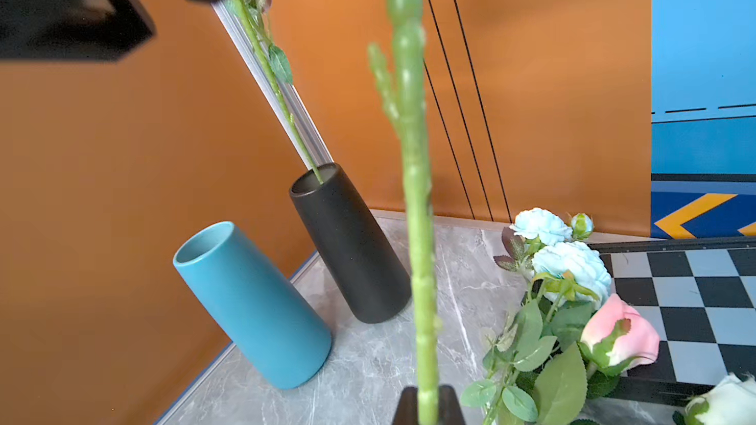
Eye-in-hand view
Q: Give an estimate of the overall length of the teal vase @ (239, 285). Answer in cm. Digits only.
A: 22.0
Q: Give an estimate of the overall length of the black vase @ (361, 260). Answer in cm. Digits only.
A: 21.6
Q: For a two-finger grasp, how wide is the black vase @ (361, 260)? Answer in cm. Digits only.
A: 8.0
